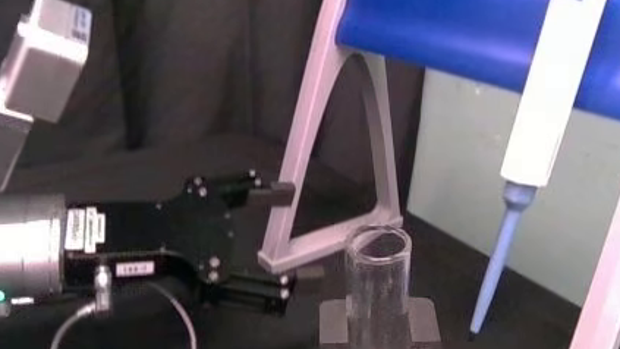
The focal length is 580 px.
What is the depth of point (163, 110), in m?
0.820
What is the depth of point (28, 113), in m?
0.253
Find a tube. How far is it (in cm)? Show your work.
Position in the image: (378, 320)
Edge pixels: (348, 330), (410, 330)
Apparent size = 410 - 348 = 62 px
Physical size ≈ 1.5 cm
Depth = focal length · physical size / apparent size = 580 · 1.5 / 62 = 14.0 cm
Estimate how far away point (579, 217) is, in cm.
82.7
